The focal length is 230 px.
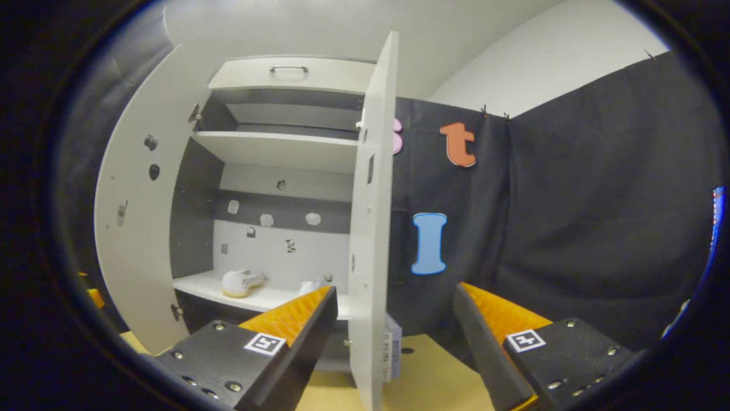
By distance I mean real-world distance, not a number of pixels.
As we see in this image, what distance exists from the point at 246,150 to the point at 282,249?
0.378 m

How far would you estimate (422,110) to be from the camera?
101.8 cm

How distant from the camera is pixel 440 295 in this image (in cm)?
87.0

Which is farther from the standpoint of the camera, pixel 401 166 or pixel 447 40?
pixel 447 40

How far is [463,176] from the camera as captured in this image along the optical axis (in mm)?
951

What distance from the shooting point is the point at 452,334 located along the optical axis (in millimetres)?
866

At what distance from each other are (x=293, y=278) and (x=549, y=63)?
1813mm

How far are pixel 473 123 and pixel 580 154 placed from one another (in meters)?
0.609

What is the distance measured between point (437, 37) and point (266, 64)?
171.3cm

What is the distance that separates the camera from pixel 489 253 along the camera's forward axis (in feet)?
2.979

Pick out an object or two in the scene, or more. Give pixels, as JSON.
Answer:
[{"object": "shelf", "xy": [207, 285]}]

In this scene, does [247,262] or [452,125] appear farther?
[452,125]

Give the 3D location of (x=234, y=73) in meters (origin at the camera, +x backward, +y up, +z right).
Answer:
(-0.475, 0.449, -0.430)

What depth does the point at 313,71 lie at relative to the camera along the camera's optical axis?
51.9 centimetres

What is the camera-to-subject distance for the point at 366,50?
161.1 cm

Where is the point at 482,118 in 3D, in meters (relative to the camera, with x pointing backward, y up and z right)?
(-1.024, 0.553, 0.649)

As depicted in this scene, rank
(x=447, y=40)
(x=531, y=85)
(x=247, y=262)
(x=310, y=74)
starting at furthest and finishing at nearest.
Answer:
(x=447, y=40) → (x=531, y=85) → (x=247, y=262) → (x=310, y=74)

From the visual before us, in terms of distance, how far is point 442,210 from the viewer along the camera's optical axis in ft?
3.017
